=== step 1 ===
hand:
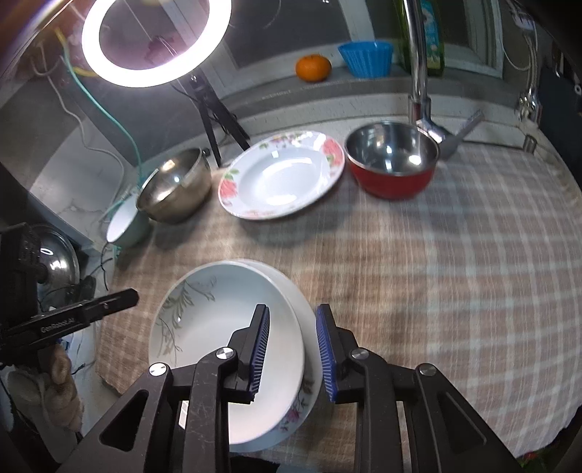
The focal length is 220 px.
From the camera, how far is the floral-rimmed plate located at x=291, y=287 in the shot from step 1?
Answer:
20cm from the camera.
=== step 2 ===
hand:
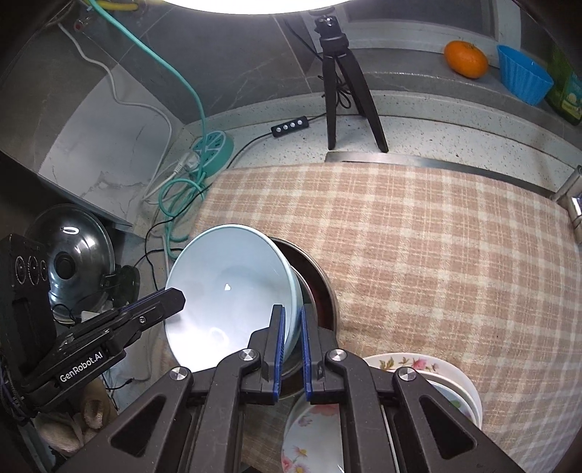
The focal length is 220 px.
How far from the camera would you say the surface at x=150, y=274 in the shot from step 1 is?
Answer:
The surface at x=150, y=274 in the shot from step 1 sits about 32cm away.
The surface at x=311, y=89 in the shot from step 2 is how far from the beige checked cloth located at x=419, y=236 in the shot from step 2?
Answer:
approx 31cm
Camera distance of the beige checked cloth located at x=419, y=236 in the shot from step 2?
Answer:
Maybe 21cm.
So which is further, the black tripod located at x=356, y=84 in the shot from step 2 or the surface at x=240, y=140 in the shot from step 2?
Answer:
The surface at x=240, y=140 in the shot from step 2.
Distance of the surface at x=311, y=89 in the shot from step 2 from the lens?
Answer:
Somewhere near 32cm.
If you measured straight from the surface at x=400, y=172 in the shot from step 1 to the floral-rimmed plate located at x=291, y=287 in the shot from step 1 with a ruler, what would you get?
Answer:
It comes to 20cm.
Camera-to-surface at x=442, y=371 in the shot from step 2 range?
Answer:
Approximately 14cm.
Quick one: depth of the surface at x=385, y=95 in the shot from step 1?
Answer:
Roughly 35cm from the viewpoint.
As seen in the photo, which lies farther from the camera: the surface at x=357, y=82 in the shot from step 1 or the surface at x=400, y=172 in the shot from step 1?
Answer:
The surface at x=357, y=82 in the shot from step 1 is the farther one.
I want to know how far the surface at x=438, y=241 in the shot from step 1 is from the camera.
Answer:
The depth is 21cm.
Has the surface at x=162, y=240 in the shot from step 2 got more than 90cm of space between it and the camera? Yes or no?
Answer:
No.
